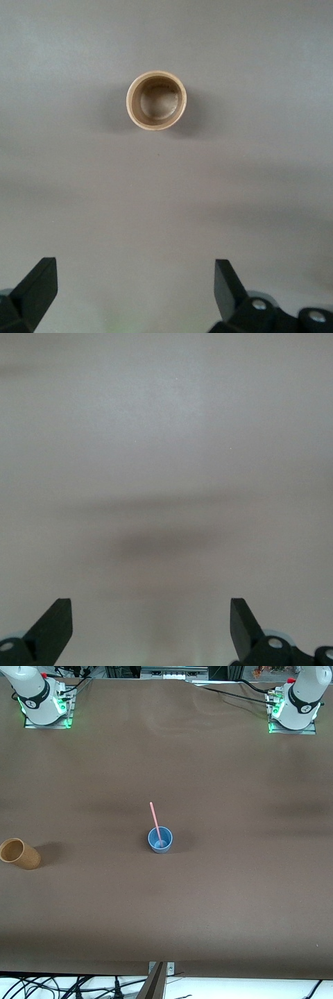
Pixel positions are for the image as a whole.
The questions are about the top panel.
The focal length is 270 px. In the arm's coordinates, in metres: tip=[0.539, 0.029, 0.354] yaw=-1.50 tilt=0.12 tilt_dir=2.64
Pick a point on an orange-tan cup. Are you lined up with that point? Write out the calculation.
Orange-tan cup: at (157, 101)
Where the gripper would land: (161, 157)
Offset right in the picture ≈ -0.006 m
Offset up in the picture ≈ 0.105 m
Picture right, in the arm's axes = (cos(yaw), sin(yaw)) = (cos(-1.50), sin(-1.50)) = (0.071, -0.997)
Picture up, in the arm's axes = (-sin(yaw), cos(yaw)) = (0.997, 0.071)
Move = offset right × picture right + offset up × picture up = -0.006 × (0.071, -0.997) + 0.105 × (0.997, 0.071) = (0.104, 0.013) m
New position = tip + move = (0.539, 0.029) + (0.104, 0.013) = (0.643, 0.042) m
Distance to move = √(0.104² + 0.013²) = 0.105 m
Lined up (within 0.02 m)? 0.105 ≥ 0.02, so no
